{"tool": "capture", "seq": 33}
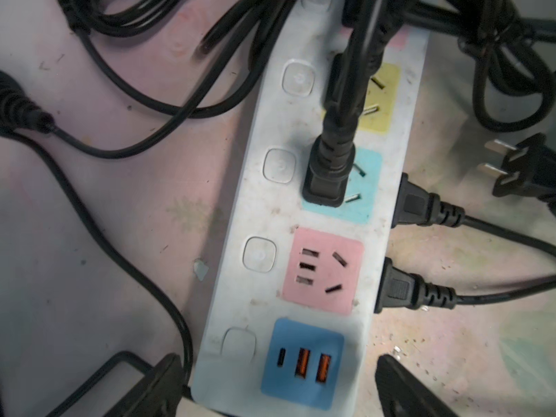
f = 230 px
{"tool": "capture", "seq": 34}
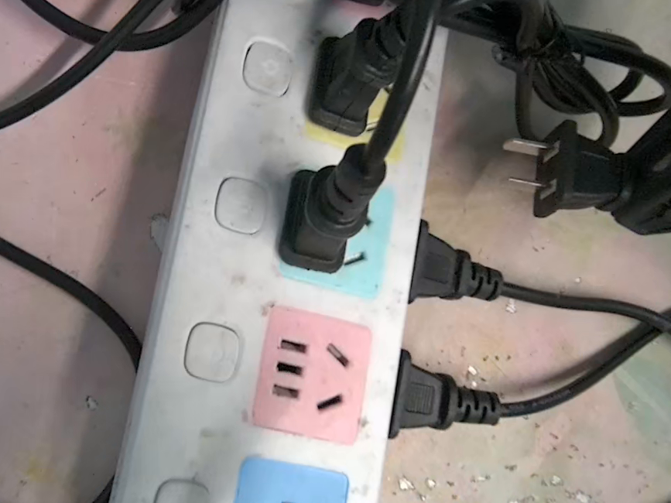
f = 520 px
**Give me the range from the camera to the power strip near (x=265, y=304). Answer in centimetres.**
The depth is 14.9cm.

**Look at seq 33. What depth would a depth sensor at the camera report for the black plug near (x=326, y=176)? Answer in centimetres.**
9.3cm or so.

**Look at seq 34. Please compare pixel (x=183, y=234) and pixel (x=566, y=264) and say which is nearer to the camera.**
Pixel (x=183, y=234) is nearer the lens.

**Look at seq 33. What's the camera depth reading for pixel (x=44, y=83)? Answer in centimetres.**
I'd say 15.2cm.

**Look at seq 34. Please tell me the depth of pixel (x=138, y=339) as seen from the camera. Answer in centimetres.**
I'd say 16.8cm.

